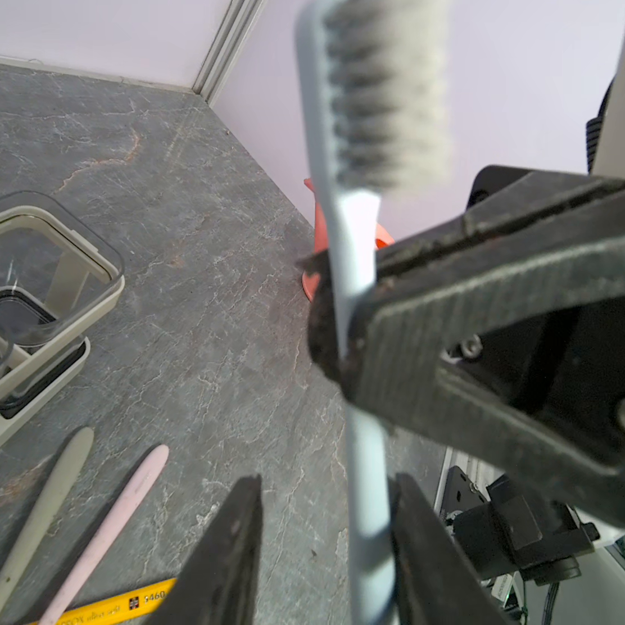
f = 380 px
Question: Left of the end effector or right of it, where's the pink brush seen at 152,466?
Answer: Left

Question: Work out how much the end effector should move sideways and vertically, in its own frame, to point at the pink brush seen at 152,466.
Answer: Left by 122 mm, down by 154 mm

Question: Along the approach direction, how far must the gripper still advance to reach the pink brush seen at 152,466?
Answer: ~132 mm

